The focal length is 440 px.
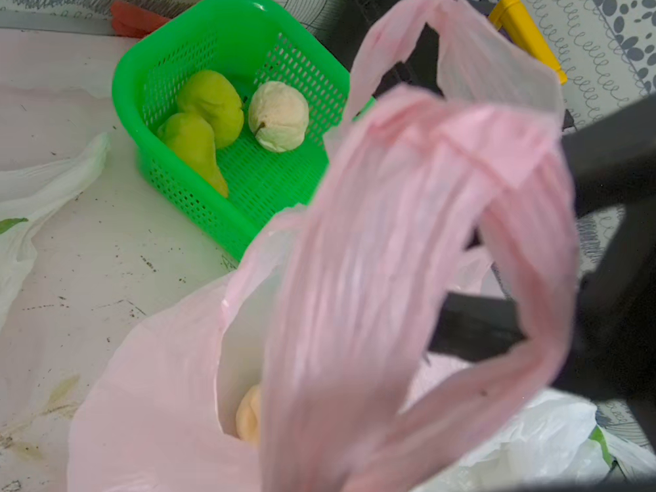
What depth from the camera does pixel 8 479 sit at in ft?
0.937

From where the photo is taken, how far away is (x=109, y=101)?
45.5 centimetres

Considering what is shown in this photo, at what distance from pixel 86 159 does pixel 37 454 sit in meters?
0.234

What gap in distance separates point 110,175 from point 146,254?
8.3cm

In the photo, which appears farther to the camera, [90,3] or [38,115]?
[90,3]

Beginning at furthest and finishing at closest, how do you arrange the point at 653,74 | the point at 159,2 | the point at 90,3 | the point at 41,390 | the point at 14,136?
the point at 653,74
the point at 159,2
the point at 90,3
the point at 14,136
the point at 41,390

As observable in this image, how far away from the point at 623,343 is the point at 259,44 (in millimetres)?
513

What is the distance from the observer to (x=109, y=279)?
15.06 inches

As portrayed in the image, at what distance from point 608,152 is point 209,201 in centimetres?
32.8

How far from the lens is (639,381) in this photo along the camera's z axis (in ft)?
0.340

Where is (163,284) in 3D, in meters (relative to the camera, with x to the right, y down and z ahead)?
(-0.158, 0.035, 0.410)

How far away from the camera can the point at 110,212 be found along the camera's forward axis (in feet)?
1.336

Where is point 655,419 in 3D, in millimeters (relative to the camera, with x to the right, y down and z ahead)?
(71, 36, 100)

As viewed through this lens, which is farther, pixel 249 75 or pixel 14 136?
pixel 249 75

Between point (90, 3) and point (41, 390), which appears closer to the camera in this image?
point (41, 390)

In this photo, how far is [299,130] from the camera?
510mm

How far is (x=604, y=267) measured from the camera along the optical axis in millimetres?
94

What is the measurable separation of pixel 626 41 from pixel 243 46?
1.613ft

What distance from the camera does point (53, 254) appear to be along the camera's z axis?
36.4cm

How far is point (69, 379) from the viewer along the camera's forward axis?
1.092 feet

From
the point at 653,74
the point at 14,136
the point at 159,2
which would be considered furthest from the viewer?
the point at 653,74

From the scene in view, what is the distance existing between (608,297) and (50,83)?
49.5cm

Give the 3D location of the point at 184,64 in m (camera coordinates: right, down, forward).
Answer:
(-0.145, -0.169, 0.445)
